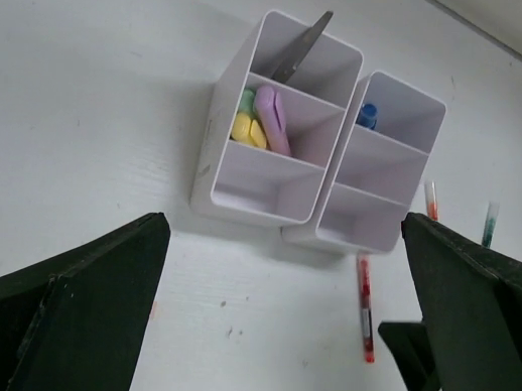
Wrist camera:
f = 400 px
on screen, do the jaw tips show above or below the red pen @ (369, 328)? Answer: The jaw tips appear above the red pen @ (369, 328) in the camera image.
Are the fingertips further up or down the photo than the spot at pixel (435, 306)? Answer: The fingertips are further up in the photo.
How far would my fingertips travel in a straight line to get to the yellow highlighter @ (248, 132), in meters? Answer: Around 0.174 meters, I'd say.
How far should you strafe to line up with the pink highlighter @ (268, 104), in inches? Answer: 0.7 inches to the left, roughly.
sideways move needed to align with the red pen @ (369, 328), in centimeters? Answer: 8.2 centimeters to the right.
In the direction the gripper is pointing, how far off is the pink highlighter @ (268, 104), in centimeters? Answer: 15.5 centimeters.
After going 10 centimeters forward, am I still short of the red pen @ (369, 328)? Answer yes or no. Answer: No.
